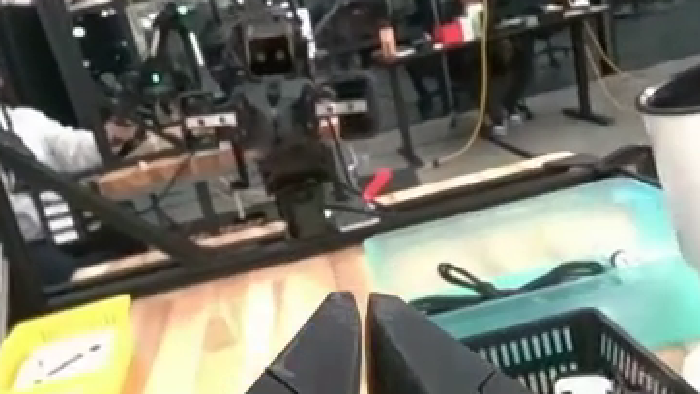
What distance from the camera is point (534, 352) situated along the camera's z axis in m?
0.415

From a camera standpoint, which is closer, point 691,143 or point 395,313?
point 395,313

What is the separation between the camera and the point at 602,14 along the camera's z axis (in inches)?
176.91

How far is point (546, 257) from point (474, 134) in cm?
436.3

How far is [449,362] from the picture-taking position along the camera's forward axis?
0.078 metres

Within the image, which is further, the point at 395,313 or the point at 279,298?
the point at 279,298

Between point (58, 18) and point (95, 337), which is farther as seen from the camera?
point (58, 18)

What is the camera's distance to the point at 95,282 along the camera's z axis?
80.0 cm

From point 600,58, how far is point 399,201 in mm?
4385

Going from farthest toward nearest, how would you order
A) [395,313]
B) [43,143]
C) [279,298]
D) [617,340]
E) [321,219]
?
[43,143] > [321,219] > [279,298] > [617,340] > [395,313]

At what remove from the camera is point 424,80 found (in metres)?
4.629

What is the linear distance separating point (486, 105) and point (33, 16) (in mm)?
3046

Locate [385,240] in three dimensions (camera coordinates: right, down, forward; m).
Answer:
(0.039, 0.050, 0.718)

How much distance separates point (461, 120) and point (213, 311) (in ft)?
14.376

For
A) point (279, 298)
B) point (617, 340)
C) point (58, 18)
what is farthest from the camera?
point (58, 18)

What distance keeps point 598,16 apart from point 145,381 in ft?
15.076

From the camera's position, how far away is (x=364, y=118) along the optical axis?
61.3 cm

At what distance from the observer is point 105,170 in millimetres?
1838

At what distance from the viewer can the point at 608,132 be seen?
4075 mm

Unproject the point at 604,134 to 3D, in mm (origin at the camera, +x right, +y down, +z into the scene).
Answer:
(1580, -390, 4039)

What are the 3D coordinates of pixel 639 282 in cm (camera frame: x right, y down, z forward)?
(19.0, 5.7, 42.5)

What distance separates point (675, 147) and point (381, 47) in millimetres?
4393

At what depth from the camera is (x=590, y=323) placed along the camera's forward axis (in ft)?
1.343
